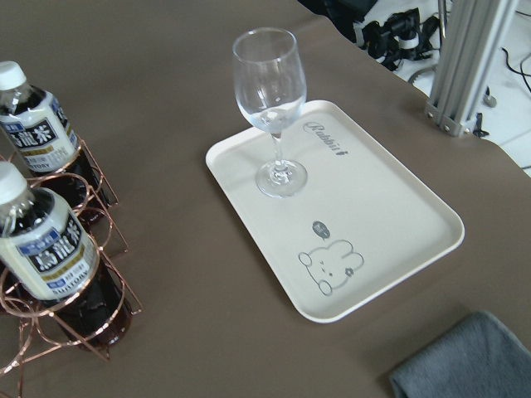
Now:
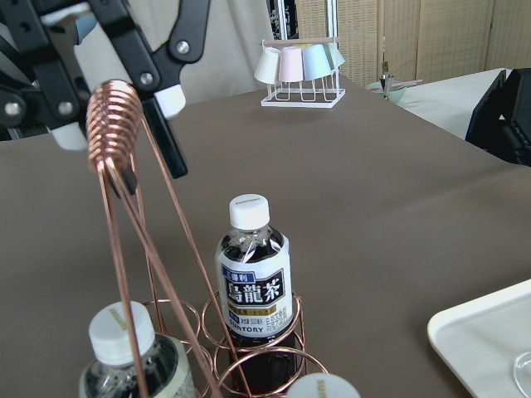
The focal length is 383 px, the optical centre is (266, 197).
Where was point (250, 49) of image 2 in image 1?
out of view
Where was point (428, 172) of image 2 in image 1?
[249, 30]
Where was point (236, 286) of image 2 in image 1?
[12, 134]
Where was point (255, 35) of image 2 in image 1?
out of view
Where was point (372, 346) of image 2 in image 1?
[168, 173]
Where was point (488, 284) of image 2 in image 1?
hidden
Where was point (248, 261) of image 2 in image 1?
[13, 114]
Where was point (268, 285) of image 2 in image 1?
[36, 131]
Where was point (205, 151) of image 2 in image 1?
[48, 23]
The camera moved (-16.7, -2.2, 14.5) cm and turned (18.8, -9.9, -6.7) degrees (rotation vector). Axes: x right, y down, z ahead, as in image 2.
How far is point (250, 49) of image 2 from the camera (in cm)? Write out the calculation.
Same point in image 1: out of view, so can't triangulate
Depth by eye ≈ 181.0 cm
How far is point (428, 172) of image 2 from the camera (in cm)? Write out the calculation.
Same point in image 1: (249, 30)
Lens distortion: small
Without the rotation = (249, 30) rotated by (-18.8, 9.9, 6.7) degrees = (326, 167)
Parallax in x = 326 - 428 = -102 px
Pixels from centre = 326 - 266 = 60 px
Depth = (focal length * move right - pixels from centre * move ahead) / parallax = (383 * (-16.7) - 60 * 14.5) / (-102) = (-6396.1 - 870) / (-102) = -7266.1 / (-102) = 71.2 cm
